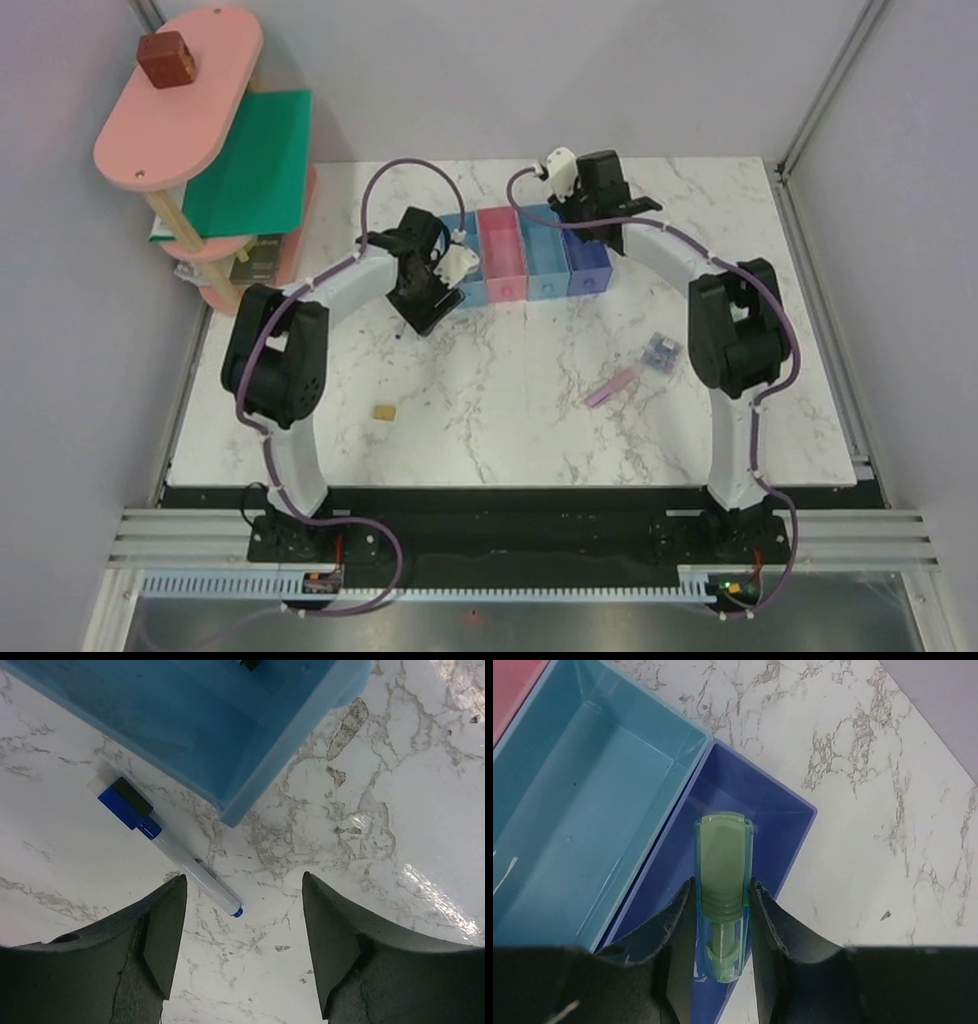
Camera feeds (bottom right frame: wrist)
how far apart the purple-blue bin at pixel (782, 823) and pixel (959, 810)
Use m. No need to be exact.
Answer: Just about 0.24 meters.
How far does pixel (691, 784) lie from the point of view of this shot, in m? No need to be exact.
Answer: It's 0.15 meters away.
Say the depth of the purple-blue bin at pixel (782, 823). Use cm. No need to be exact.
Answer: 21 centimeters from the camera.
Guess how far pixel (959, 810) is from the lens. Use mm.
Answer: Looks like 334 millimeters.
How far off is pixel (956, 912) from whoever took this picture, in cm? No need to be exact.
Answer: 34 centimeters, roughly.
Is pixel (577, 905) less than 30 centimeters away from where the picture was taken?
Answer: Yes
